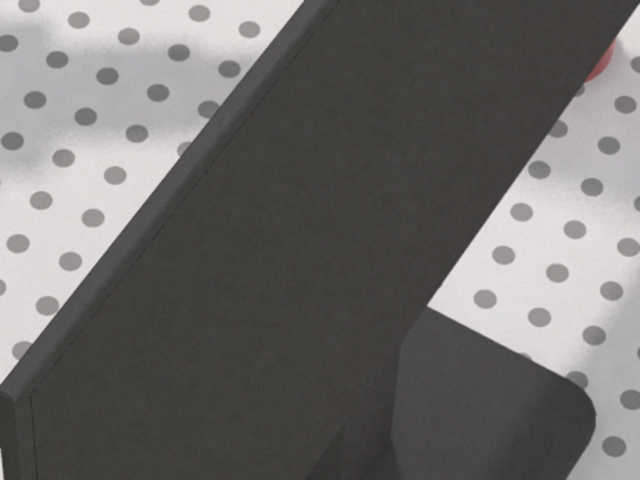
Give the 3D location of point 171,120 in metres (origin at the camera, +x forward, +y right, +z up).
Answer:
(1.715, -0.085, 0.068)

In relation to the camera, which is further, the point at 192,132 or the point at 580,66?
the point at 192,132

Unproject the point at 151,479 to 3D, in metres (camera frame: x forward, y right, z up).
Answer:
(1.202, -0.068, -0.096)

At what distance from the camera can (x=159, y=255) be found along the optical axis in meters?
1.082

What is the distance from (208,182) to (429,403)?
530 millimetres

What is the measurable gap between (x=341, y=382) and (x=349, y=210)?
14.8 cm

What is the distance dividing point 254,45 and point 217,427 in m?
0.532

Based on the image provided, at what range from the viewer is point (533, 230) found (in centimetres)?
168.2

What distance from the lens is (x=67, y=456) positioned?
1095 millimetres

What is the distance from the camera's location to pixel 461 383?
1.611m

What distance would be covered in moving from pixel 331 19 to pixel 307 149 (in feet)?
0.228

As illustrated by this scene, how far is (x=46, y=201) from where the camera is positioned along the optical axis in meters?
1.680

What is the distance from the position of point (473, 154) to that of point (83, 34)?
392 mm

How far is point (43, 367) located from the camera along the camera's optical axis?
40.51 inches

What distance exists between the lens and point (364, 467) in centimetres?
157.2

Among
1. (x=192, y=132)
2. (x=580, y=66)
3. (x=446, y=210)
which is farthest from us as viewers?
(x=192, y=132)

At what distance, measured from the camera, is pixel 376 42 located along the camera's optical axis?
47.26 inches

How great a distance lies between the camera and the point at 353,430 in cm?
151.2

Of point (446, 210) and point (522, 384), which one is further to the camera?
point (522, 384)

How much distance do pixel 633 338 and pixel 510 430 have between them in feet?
0.319

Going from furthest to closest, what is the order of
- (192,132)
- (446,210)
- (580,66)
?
(192,132) → (580,66) → (446,210)

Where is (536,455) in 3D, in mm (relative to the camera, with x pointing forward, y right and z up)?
(1587, 115, -114)
